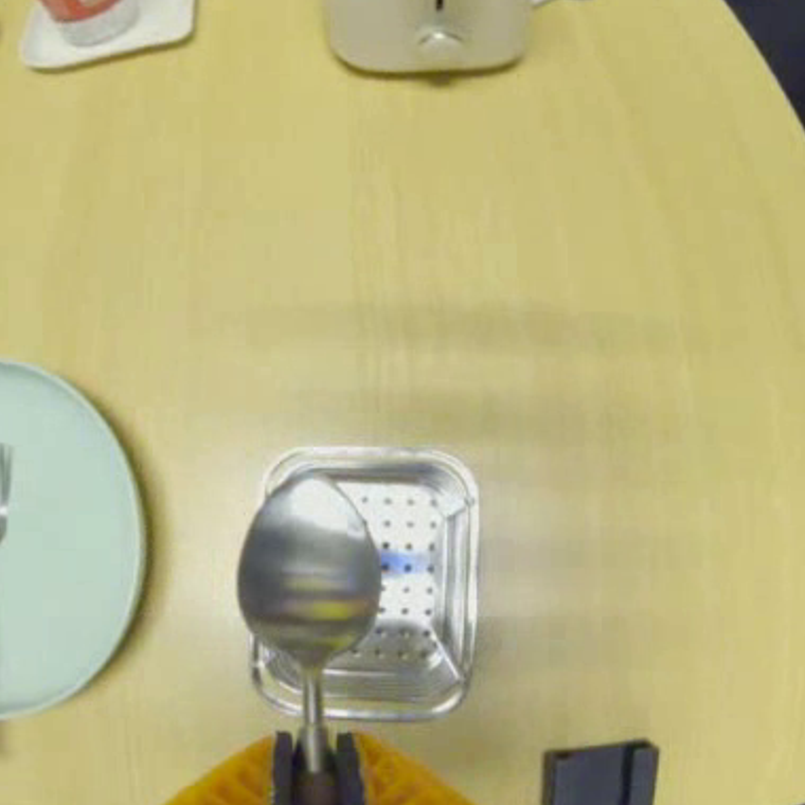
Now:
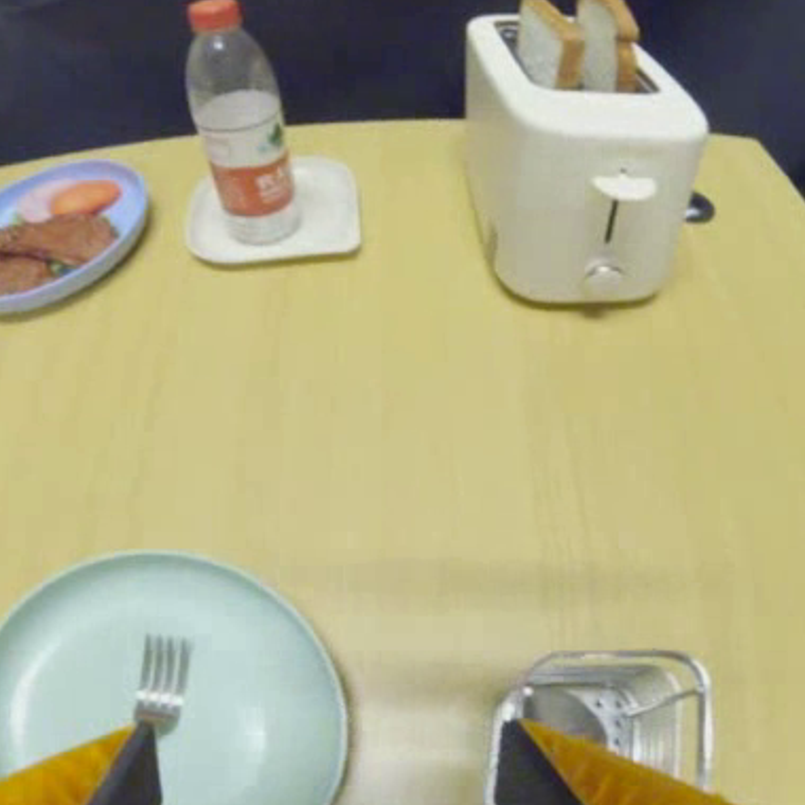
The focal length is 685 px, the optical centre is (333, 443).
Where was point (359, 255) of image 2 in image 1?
[190, 42]
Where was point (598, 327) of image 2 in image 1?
[444, 94]
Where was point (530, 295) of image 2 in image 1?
[363, 65]
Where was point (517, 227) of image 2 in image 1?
[340, 1]
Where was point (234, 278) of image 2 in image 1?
[64, 80]
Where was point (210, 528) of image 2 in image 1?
[28, 331]
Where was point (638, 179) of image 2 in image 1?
out of view
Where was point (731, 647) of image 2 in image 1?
[571, 444]
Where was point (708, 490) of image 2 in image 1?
[554, 270]
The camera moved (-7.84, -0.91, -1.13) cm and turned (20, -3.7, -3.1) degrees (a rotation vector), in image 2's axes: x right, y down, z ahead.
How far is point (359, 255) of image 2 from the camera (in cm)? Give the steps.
Same point in image 1: (190, 42)
Lens distortion: too large to triangulate
Estimated depth ≈ 50.3 cm
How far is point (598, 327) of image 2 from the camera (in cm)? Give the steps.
Same point in image 1: (444, 94)
Lens distortion: too large to triangulate
Estimated depth ≈ 44.0 cm
